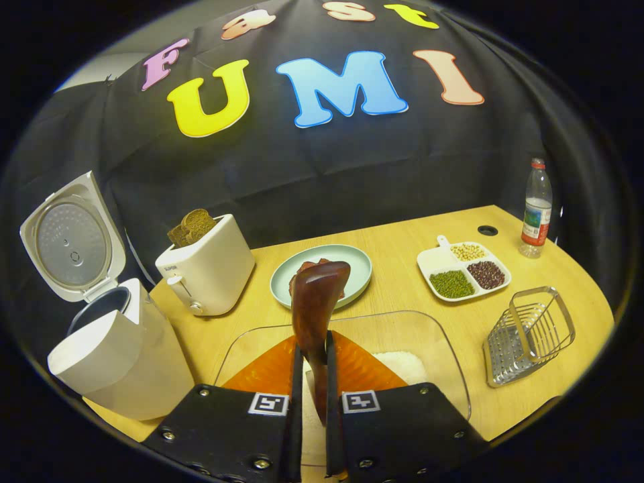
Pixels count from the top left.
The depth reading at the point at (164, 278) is 33.1 cm.
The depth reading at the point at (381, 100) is 48.8 cm.
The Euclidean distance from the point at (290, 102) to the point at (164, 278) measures 60.6 cm.
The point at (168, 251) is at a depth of 34.7 cm.
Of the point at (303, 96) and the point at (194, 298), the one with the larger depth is the point at (303, 96).
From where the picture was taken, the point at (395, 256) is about 45.5 cm away.
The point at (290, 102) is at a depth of 50.3 cm.
